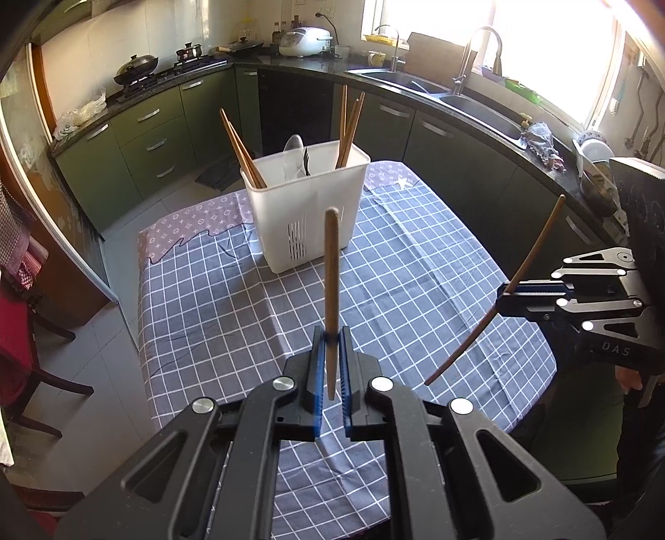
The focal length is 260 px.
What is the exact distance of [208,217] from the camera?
1.391ft

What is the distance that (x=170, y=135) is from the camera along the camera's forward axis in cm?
120.6

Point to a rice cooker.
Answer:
[306, 42]

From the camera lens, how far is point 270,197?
24.4cm

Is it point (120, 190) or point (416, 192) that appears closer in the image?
point (416, 192)

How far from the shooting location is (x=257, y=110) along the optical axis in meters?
1.34

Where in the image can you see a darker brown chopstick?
[530, 255]

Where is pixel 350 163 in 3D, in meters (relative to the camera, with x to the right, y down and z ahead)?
(0.026, -0.139, 0.305)

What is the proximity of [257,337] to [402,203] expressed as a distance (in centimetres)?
36.0

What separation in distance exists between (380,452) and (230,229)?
0.40 m

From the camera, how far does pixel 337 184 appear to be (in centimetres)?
27.6

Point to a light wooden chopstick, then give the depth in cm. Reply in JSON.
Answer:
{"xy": [331, 274], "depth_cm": 10.9}

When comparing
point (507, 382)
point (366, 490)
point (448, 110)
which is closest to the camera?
point (366, 490)

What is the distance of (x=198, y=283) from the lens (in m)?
0.35

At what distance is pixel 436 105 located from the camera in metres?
0.69

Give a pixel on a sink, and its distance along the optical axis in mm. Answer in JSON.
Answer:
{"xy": [470, 104], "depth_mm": 851}

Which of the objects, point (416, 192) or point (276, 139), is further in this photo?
point (276, 139)

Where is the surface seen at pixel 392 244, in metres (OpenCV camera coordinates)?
(0.101, -0.045, 0.410)

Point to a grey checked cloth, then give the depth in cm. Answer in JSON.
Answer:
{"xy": [249, 308], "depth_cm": 33.2}

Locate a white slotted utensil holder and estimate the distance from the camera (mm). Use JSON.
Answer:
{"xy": [306, 216], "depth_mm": 295}

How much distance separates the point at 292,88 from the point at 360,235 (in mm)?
1090

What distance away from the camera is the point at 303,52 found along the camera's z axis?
1.09 metres

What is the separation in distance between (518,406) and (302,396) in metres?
0.37
